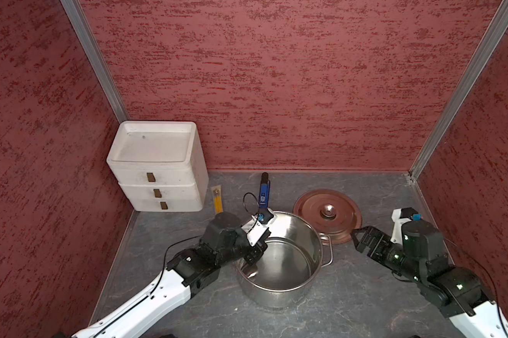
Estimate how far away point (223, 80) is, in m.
0.941
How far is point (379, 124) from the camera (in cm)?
108.4
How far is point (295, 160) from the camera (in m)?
1.230
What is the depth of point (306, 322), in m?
0.839
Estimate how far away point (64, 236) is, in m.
0.762
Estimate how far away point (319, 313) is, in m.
0.853
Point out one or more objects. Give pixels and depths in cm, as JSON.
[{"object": "stainless steel pot lid", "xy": [335, 213], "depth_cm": 106.9}, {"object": "blue black stapler", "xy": [265, 183], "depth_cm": 113.6}, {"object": "white three-drawer box", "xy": [158, 165], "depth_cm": 91.4}]
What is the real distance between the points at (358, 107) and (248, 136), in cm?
43.2
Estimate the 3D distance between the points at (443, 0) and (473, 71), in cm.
26.0
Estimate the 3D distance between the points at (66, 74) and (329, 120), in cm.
84.7
